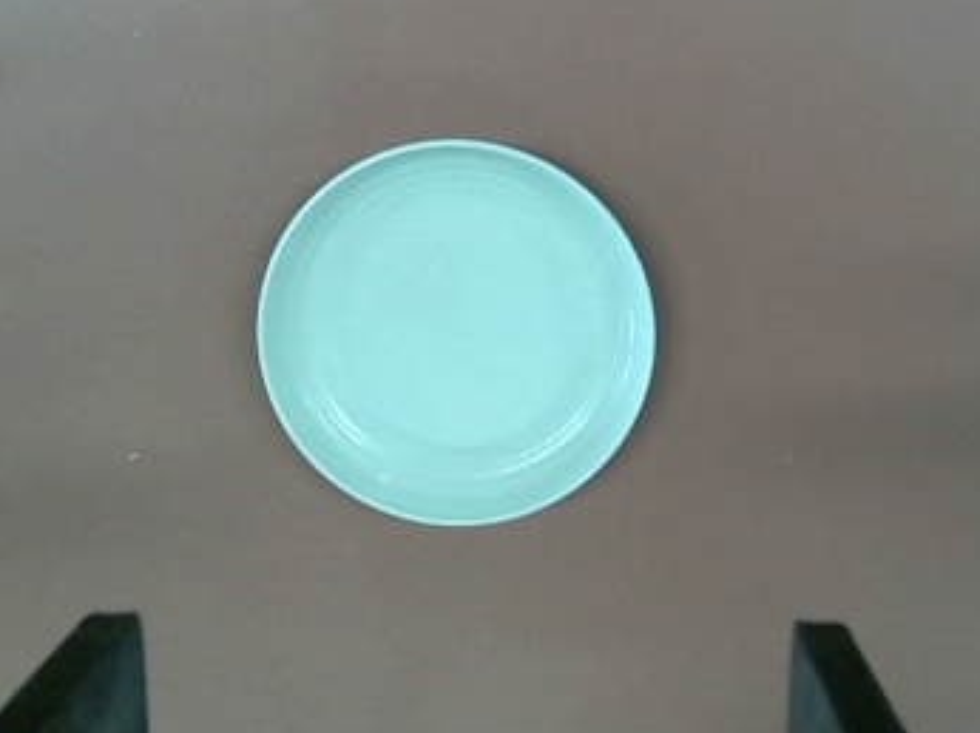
> Find the depth of the blue plate at pixel (458, 319). Roughly is fine.
By my estimate, the blue plate at pixel (458, 319) is 57 cm from the camera.
> Can the hand, opened 11 cm, get around the blue plate at pixel (458, 319)?
no
